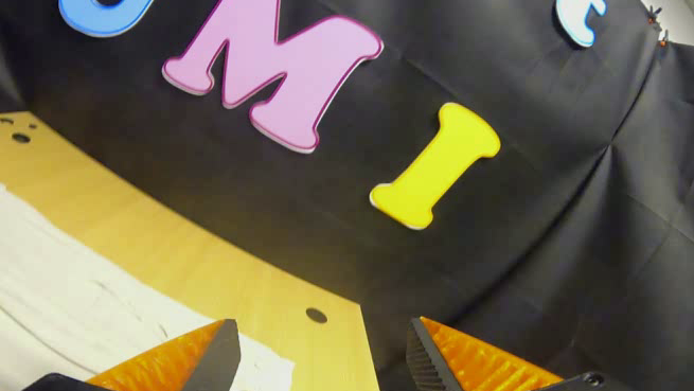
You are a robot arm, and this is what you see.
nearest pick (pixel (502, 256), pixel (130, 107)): pixel (130, 107)
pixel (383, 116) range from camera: 66 centimeters
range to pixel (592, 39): 63 centimeters
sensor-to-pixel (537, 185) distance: 74 centimeters
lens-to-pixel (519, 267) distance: 82 centimeters
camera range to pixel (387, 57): 61 centimeters
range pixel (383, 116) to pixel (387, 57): 13 centimeters
